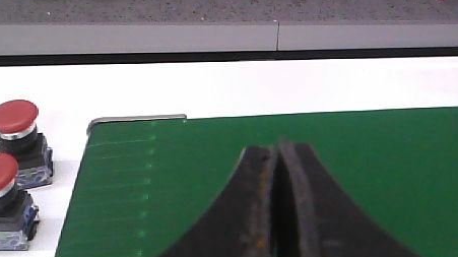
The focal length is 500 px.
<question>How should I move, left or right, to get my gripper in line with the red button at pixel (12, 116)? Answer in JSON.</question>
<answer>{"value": "left"}</answer>
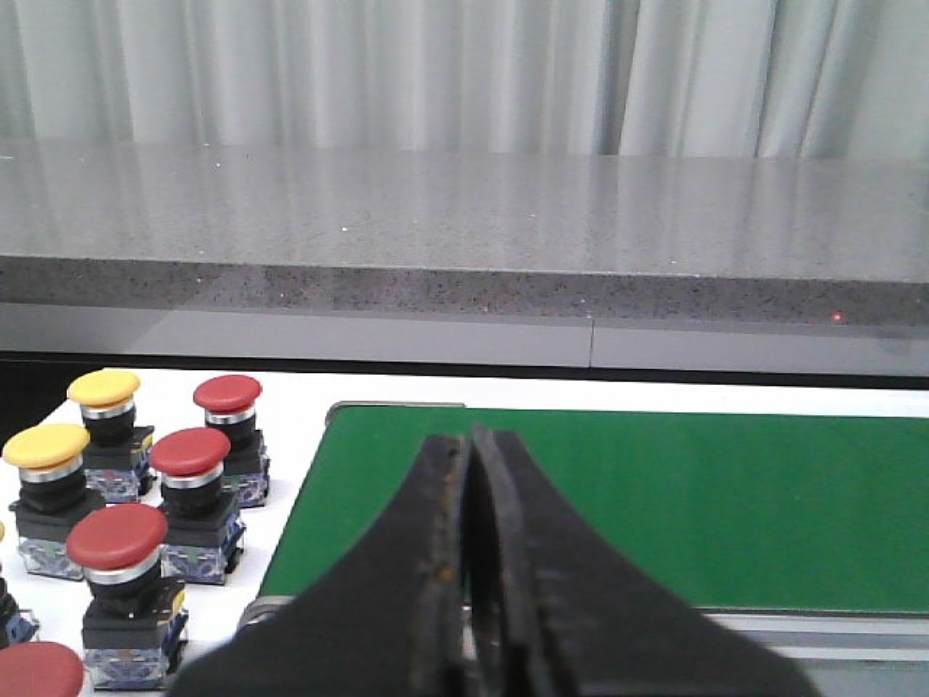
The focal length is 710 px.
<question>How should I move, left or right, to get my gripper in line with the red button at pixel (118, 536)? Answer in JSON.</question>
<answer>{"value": "left"}</answer>
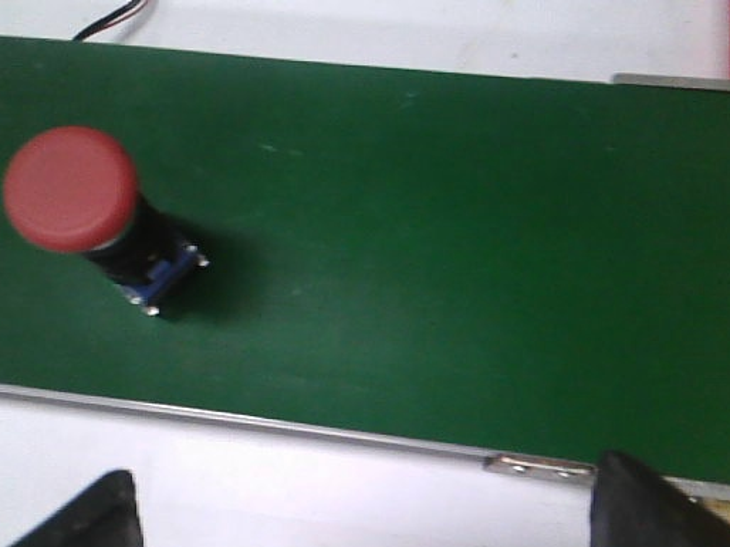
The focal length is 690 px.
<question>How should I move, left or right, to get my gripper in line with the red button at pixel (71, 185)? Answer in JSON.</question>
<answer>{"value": "left"}</answer>
